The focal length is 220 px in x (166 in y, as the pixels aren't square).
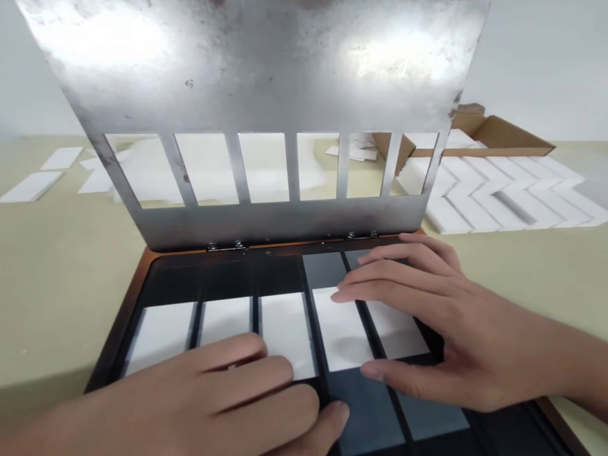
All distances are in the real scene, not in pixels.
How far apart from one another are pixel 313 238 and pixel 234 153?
0.433 ft

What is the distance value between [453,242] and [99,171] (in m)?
0.511

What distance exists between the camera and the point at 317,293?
0.204 meters

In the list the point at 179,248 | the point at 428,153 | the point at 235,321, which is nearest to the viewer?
the point at 235,321

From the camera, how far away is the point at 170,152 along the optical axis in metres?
0.168

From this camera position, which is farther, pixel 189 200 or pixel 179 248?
pixel 179 248

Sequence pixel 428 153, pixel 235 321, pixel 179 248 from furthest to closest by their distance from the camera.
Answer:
pixel 428 153, pixel 179 248, pixel 235 321

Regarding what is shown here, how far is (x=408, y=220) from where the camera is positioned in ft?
0.789

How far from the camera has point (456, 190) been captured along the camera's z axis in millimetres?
315

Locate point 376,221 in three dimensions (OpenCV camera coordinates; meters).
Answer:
(0.079, -0.009, 0.235)

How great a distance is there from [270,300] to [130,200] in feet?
0.539

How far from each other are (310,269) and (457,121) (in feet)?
1.690

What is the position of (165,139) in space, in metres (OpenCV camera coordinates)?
(-0.102, -0.088, 0.163)

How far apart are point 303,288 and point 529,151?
0.455m

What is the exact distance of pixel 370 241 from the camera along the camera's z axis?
0.815 ft

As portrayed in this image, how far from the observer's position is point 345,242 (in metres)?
0.245

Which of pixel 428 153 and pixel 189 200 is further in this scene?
pixel 428 153

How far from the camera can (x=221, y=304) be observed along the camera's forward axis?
19.4 centimetres

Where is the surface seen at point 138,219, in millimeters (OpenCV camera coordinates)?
(-146, -10, 199)

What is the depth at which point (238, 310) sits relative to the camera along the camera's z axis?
19.1 centimetres

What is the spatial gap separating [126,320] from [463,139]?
24.16 inches

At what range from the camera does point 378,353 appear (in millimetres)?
172
